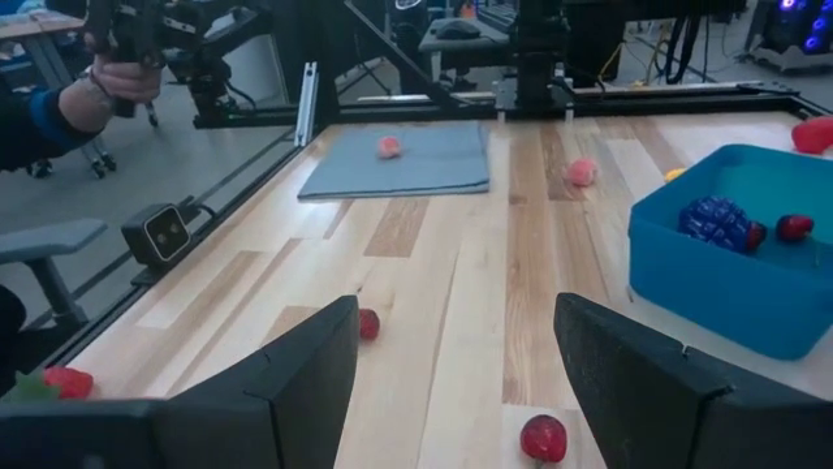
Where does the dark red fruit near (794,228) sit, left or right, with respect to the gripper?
right

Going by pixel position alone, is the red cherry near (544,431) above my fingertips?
no

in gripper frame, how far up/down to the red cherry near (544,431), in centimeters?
11.4 cm down

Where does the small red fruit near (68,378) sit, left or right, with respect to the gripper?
left

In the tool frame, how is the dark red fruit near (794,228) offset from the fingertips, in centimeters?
30.4 cm right, 6.1 cm down, 23.4 cm forward

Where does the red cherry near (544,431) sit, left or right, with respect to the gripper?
right

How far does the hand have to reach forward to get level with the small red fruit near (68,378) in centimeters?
12.5 cm

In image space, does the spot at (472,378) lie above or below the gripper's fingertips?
below

